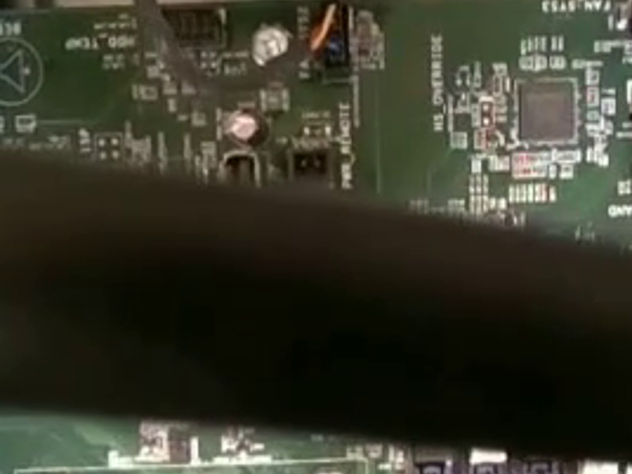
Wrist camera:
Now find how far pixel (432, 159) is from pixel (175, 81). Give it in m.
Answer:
0.051 metres
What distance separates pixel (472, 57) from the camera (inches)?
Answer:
7.1 inches
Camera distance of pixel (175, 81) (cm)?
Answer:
18.1 centimetres
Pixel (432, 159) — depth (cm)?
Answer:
18.2 centimetres
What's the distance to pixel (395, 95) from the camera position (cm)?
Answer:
18.1 centimetres
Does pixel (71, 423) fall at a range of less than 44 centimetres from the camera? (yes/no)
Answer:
yes
